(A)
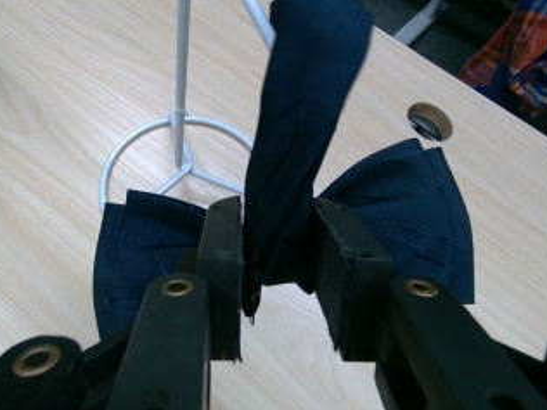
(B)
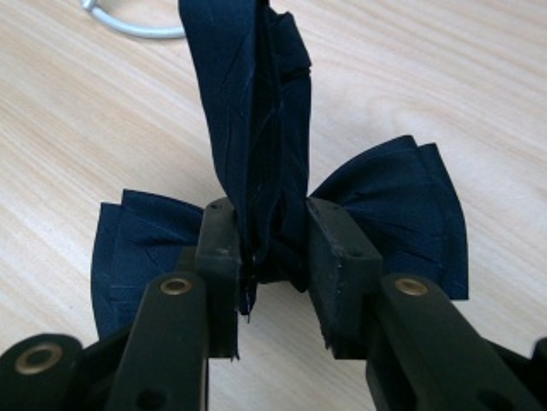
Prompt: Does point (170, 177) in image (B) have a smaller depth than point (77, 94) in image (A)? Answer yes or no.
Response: Yes

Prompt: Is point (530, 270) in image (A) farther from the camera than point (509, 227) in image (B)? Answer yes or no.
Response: Yes

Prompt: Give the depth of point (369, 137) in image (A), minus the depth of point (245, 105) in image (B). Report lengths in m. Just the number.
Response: 0.284

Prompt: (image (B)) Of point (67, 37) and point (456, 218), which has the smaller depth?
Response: point (456, 218)

